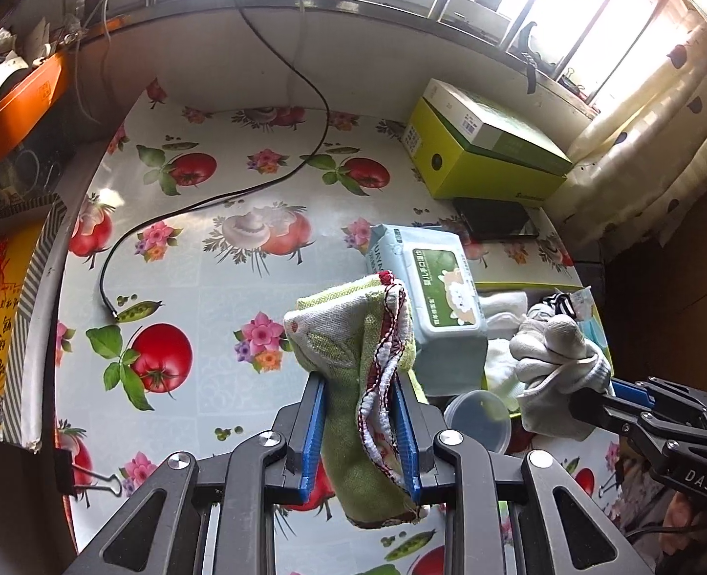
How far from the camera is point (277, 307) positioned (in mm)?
288

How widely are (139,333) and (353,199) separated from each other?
0.30 m

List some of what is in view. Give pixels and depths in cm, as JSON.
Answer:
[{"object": "folded green towel", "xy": [352, 367], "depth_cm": 11.1}, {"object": "tomato-print table", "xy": [220, 250], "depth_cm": 30.1}]

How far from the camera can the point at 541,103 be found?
437 millimetres

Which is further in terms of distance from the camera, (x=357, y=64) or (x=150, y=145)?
(x=357, y=64)

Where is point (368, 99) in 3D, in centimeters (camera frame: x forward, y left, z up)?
(44.3, -2.4, 32.2)

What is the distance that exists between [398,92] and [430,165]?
15.8cm

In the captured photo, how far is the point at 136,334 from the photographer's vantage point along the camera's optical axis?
0.24 meters

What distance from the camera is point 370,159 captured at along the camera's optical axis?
0.43m

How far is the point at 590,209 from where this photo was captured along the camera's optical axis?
479 mm

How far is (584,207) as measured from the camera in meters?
0.48

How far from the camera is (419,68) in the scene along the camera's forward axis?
387 millimetres

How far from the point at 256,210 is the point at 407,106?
337 millimetres

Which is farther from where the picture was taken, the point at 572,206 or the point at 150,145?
the point at 572,206

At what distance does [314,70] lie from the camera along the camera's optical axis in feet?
1.24

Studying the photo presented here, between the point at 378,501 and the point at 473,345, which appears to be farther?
the point at 473,345

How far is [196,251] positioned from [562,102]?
2.348ft

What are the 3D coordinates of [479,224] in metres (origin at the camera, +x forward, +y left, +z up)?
(0.411, -0.186, 0.095)
